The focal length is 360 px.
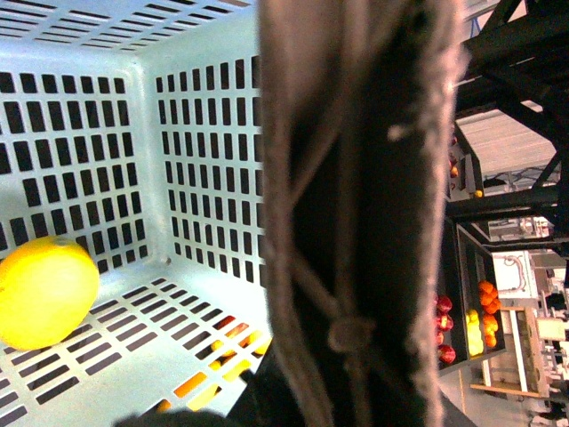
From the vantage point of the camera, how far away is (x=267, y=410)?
5.4cm

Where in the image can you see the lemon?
(44, 290)
